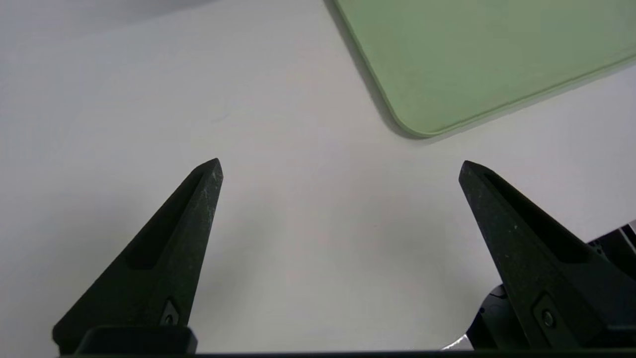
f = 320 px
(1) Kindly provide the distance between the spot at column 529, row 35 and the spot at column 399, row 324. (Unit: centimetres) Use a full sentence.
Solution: Measured point to point, the spot at column 529, row 35 and the spot at column 399, row 324 are 33.0 cm apart.
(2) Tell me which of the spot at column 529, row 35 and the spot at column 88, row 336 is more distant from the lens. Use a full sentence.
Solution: Depth comparison of the spot at column 529, row 35 and the spot at column 88, row 336: the farther is the spot at column 529, row 35.
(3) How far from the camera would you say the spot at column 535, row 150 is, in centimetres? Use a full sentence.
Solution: In this image, the depth of the spot at column 535, row 150 is roughly 31.0 cm.
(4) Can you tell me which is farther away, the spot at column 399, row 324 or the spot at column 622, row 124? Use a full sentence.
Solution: In this photo, of the spot at column 399, row 324 and the spot at column 622, row 124, the more distant one is the spot at column 622, row 124.
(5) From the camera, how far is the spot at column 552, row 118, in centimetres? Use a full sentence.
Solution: The camera is separated from the spot at column 552, row 118 by 32.0 cm.
